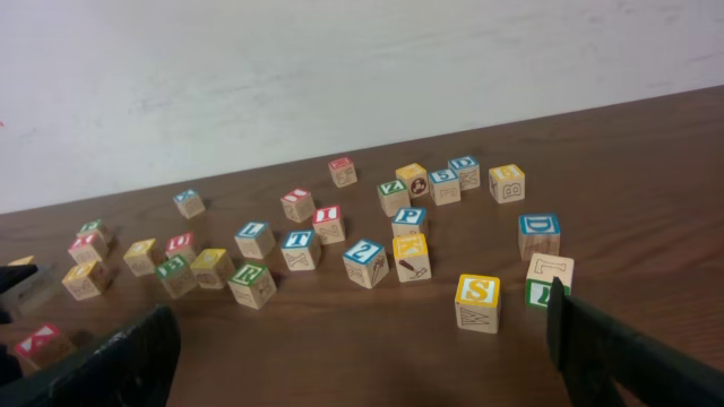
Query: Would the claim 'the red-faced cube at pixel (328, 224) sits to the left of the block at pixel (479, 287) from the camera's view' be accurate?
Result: yes
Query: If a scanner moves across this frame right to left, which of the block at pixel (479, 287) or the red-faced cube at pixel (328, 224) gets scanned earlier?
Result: the block
